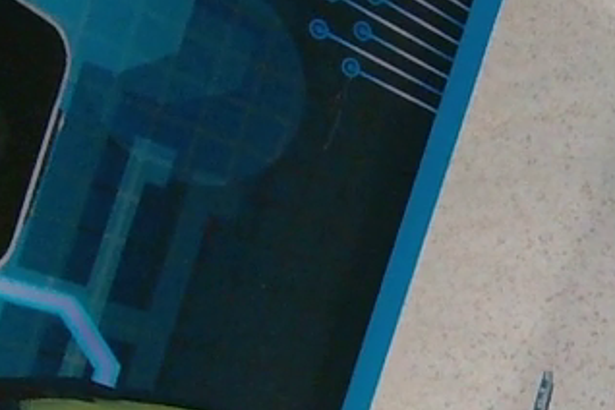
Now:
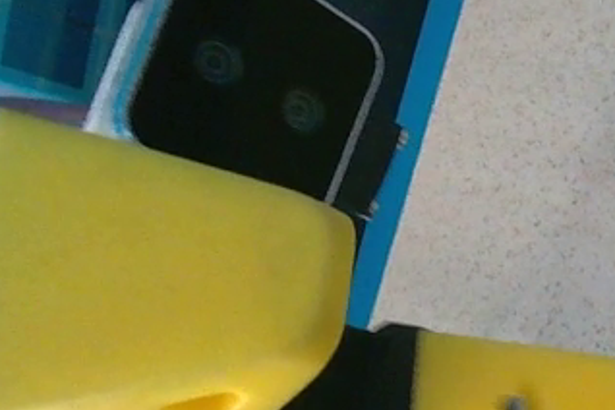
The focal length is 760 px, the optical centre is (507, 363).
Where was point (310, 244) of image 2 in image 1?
moved
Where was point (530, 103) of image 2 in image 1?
[487, 300]
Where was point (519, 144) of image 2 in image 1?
[476, 336]
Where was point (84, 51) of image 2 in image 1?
[92, 253]
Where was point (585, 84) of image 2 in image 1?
[532, 285]
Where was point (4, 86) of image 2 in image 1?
[17, 284]
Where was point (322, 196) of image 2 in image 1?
moved
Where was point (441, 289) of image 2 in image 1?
out of view
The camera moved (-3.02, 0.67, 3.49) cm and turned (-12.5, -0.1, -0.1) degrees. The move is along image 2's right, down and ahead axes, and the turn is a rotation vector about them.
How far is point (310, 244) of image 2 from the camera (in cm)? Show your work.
In image 1: it moved, so can't triangulate
Depth by eye: about 6.3 cm
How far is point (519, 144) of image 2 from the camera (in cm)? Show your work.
In image 1: (476, 336)
Lens distortion: small
Without the rotation = (476, 336) rotated by (12.5, 0.1, 0.1) degrees = (477, 166)
Parallax in x = 477 - 519 = -42 px
Pixels from centre = 477 - 507 = -30 px
Depth = (focal length * move right - pixels from centre * move ahead) / parallax = (760 * (-3.02) - (-30) * 3.49) / (-42) = (-2295.2 - (-104.7)) / (-42) = -2190.5 / (-42) = 52.2 cm
